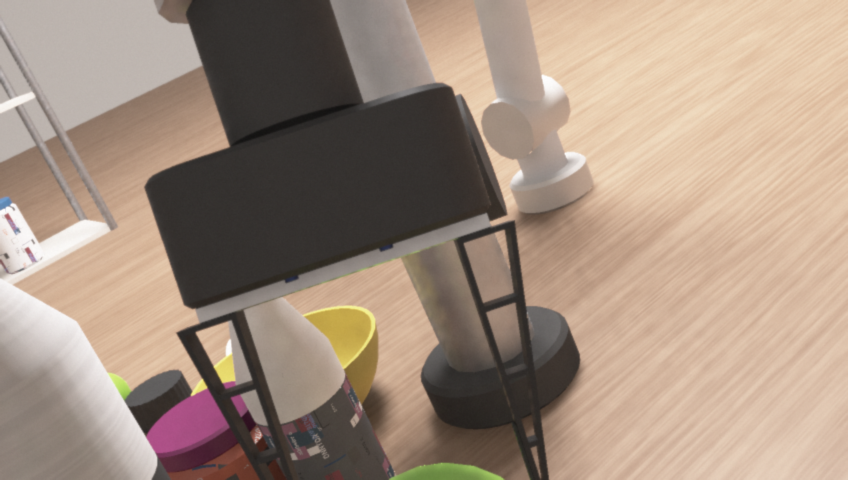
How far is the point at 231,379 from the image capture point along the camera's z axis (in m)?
0.804

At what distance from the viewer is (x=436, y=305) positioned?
0.652m

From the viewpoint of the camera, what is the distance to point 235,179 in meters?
0.308

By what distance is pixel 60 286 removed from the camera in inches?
63.49

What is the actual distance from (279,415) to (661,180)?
55.8cm

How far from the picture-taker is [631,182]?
0.978 metres

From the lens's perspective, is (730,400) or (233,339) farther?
(730,400)

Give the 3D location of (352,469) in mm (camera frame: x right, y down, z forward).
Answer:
(-42, 134, 543)

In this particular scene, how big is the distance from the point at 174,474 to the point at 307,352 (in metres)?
0.120

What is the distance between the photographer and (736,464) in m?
0.522

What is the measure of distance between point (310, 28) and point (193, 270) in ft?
0.300

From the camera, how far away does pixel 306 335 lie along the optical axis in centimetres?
53.1

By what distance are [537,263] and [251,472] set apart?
0.404 m

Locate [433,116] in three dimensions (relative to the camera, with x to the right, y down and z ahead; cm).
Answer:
(0.3, -4.2, 31.3)

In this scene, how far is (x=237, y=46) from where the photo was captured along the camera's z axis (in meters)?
0.314

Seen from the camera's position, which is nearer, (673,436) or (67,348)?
(67,348)

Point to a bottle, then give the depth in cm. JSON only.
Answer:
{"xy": [309, 398], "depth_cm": 52.5}

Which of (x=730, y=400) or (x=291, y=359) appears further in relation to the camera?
(x=730, y=400)
